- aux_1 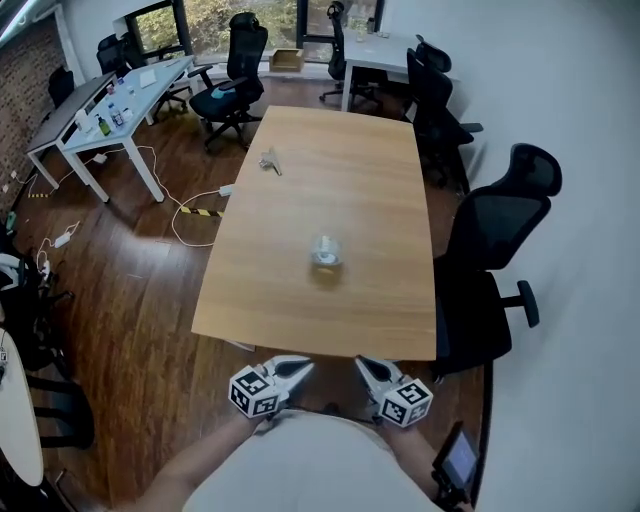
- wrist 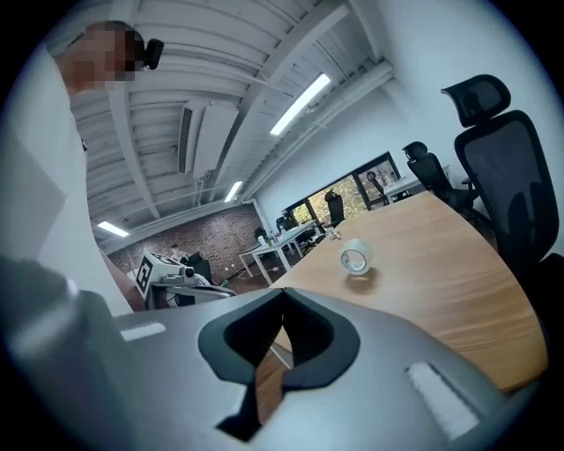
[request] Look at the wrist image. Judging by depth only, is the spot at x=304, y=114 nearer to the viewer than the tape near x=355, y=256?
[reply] Nope.
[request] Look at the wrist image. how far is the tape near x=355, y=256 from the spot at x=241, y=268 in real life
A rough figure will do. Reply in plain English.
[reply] distance from the spot at x=241, y=268 to the tape near x=355, y=256 is roughly 4.5 m
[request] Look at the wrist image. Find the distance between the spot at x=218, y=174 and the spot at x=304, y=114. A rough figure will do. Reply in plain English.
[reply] The estimated distance from the spot at x=304, y=114 to the spot at x=218, y=174 is 2.4 m.
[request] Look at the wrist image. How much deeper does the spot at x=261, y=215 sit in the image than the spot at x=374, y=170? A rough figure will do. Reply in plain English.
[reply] The depth of the spot at x=261, y=215 exceeds that of the spot at x=374, y=170 by 2.8 m.
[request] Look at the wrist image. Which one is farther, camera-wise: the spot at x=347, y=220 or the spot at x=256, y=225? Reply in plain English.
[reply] Between the spot at x=256, y=225 and the spot at x=347, y=220, the one that lies farther from the camera is the spot at x=256, y=225.
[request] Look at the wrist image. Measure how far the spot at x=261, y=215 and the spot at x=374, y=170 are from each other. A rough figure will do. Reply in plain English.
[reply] Between the spot at x=261, y=215 and the spot at x=374, y=170, the distance is 4.1 m.
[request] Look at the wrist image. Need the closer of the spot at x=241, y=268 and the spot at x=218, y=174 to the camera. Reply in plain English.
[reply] Of the spot at x=241, y=268 and the spot at x=218, y=174, the one in front from the camera's view is the spot at x=218, y=174.
